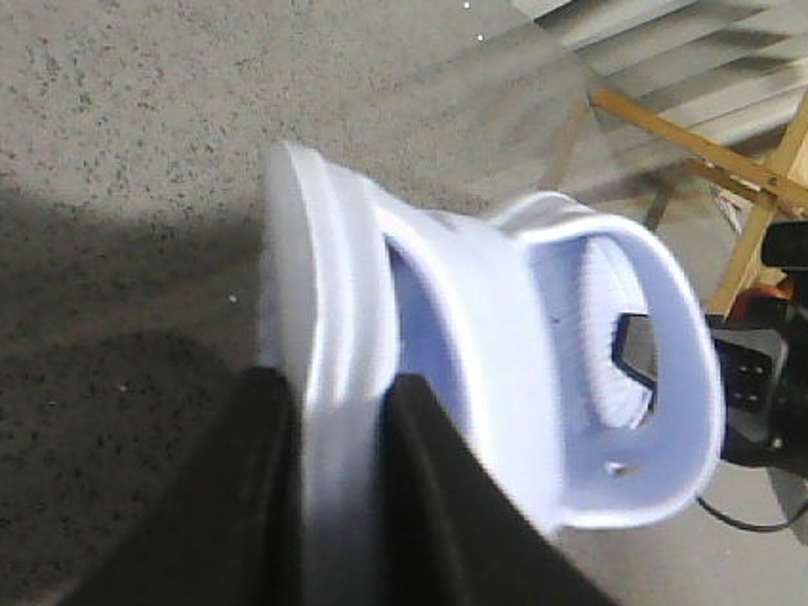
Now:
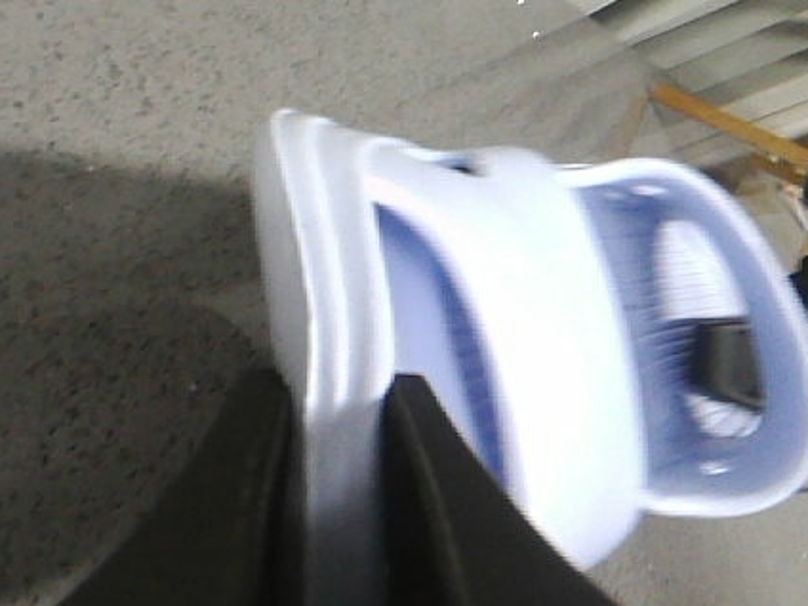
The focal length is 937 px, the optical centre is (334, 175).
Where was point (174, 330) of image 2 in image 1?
[106, 330]
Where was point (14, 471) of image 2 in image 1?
out of view
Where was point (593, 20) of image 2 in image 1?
[537, 25]
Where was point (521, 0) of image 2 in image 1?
[466, 4]
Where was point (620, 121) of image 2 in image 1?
[561, 125]
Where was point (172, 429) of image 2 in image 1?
[100, 430]
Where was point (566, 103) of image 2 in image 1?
[510, 107]
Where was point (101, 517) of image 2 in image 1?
[24, 519]
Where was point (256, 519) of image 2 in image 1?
on the gripper
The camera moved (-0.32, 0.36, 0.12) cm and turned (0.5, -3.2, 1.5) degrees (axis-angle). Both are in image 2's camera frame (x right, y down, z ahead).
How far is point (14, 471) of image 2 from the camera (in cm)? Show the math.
Same point in image 1: out of view, so can't triangulate
Depth by eye ≈ 22.1 cm
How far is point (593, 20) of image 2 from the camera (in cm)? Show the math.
Same point in image 1: (537, 25)
Lens distortion: small
Corrected for the turn = (537, 25) rotated by (-0.5, 3.2, -1.5) degrees = (588, 25)
Disparity in x = 588 − 593 = -5 px, too small to triangulate
Depth by eye ≈ 89.2 cm
